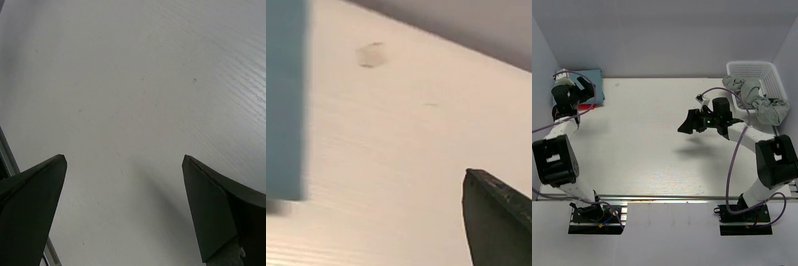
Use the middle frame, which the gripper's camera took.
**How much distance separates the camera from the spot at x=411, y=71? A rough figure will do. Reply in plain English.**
Its depth is about 451mm.

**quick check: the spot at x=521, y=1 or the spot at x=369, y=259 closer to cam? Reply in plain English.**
The spot at x=369, y=259 is nearer.

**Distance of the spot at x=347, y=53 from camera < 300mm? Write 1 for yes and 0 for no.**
0

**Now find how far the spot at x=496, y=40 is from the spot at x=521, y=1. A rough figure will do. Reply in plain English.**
Best guess: 56mm.

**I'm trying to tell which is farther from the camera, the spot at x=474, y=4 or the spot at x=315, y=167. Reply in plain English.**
Probably the spot at x=474, y=4.

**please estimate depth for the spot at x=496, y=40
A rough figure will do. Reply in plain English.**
It's roughly 509mm from the lens.

